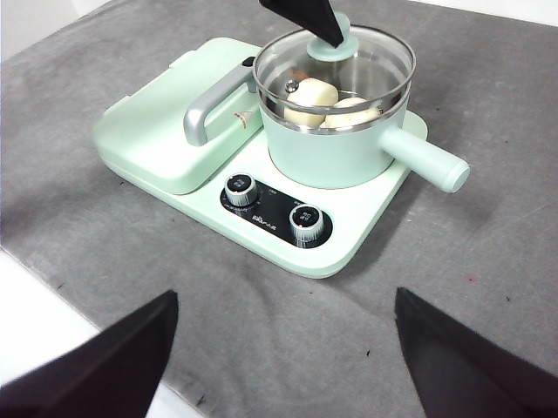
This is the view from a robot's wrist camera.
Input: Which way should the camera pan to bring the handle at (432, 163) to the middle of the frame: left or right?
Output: Right
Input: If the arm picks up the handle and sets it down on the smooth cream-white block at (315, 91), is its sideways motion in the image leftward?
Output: Yes
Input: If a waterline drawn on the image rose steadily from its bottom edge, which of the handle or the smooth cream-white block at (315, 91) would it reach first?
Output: The handle
